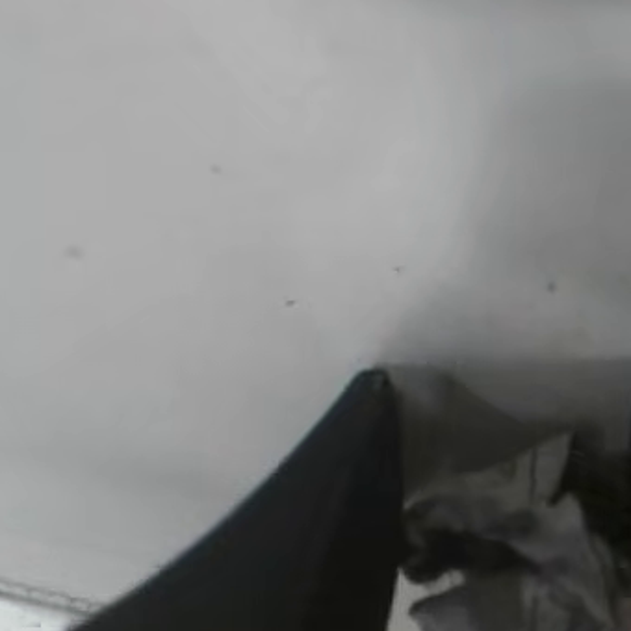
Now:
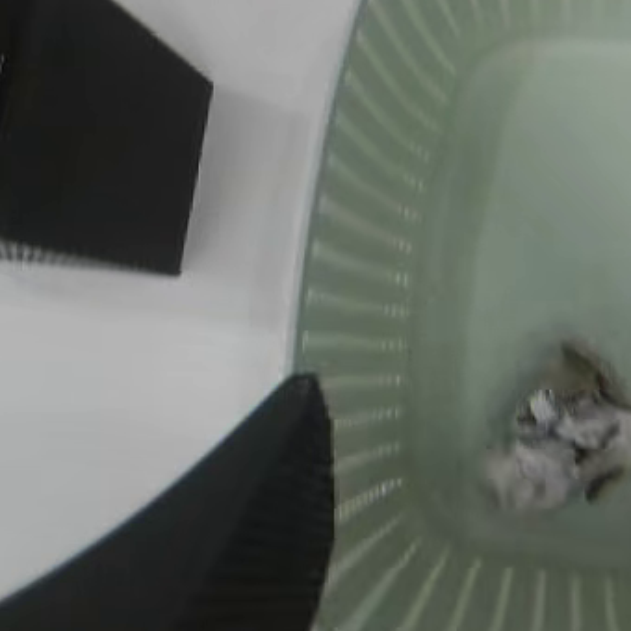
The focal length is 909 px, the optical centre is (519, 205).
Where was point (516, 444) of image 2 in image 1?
out of view
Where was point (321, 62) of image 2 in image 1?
out of view
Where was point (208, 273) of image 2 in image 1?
out of view
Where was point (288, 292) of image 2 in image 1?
out of view
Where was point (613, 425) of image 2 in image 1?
out of view
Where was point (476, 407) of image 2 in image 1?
out of view
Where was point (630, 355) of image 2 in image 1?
out of view
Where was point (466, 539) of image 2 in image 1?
out of view
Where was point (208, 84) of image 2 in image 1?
out of view
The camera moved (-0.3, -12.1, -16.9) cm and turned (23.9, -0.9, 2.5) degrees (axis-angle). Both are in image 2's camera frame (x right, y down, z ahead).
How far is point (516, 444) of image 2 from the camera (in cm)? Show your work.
Same point in image 1: out of view, so can't triangulate
Depth by eye ≈ 28.4 cm
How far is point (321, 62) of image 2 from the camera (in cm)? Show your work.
Same point in image 1: out of view, so can't triangulate
Depth by eye ≈ 30.9 cm
